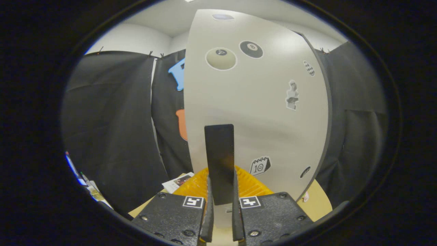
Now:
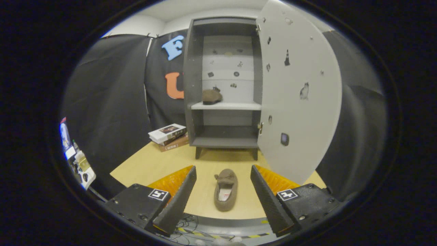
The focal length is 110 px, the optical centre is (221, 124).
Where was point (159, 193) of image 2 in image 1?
on the gripper
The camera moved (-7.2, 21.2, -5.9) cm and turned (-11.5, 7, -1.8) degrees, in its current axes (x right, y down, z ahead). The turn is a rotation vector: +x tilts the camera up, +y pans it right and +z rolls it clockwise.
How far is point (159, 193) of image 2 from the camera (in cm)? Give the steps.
Same point in image 1: it moves with the camera, so can't triangulate
Estimated depth ≈ 6.0 cm
